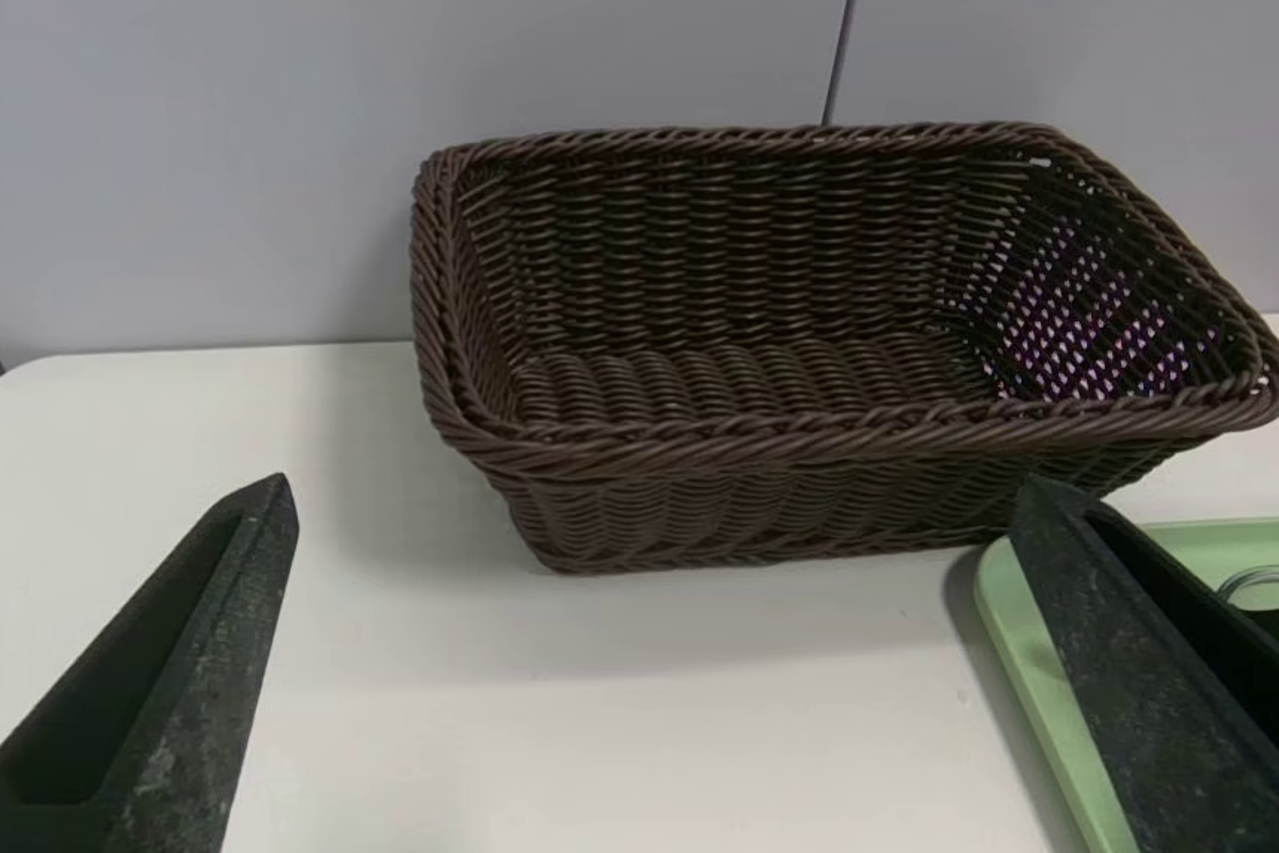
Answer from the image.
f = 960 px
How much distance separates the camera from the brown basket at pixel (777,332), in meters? The z-distance from the camera to the brown basket at pixel (777,332) is 0.476 m.
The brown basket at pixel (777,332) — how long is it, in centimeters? The length of the brown basket at pixel (777,332) is about 29.8 cm.
